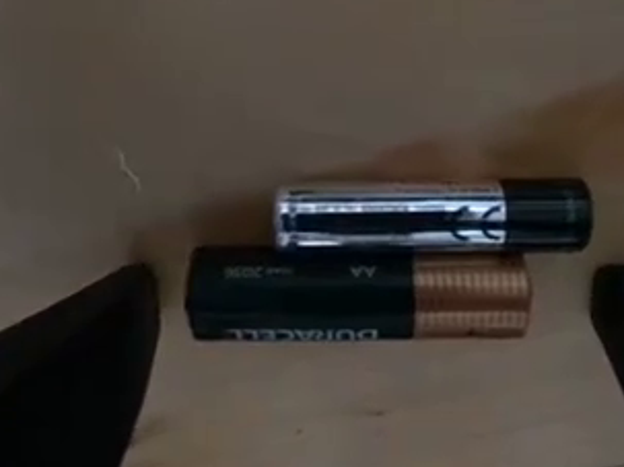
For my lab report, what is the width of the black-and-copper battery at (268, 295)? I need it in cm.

approximately 1.2 centimeters

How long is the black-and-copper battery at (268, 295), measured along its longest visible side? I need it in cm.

approximately 4.5 centimeters

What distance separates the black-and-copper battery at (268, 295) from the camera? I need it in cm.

approximately 8.8 centimeters

